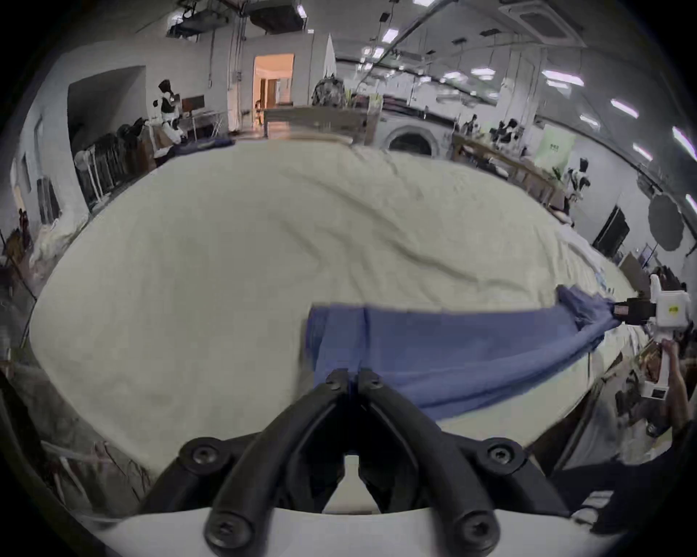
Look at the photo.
Which is closest to the camera between the spot at pixel 385,316 and the spot at pixel 524,247?
a) the spot at pixel 524,247
b) the spot at pixel 385,316
-> b
I want to know how far the spot at pixel 483,280 is from the camera.
a) 7.7 cm
b) 29.3 cm
c) 15.0 cm
-> b
Camera distance of the spot at pixel 350,353?
a) 4.8 cm
b) 31.6 cm
c) 9.0 cm
d) 16.9 cm
-> d
The spot at pixel 524,247 and the spot at pixel 385,316: distance?
a) 24.6 cm
b) 48.1 cm
-> b
Has the spot at pixel 253,184 got more than 80 cm of space between it and the camera?
a) Yes
b) No
-> b
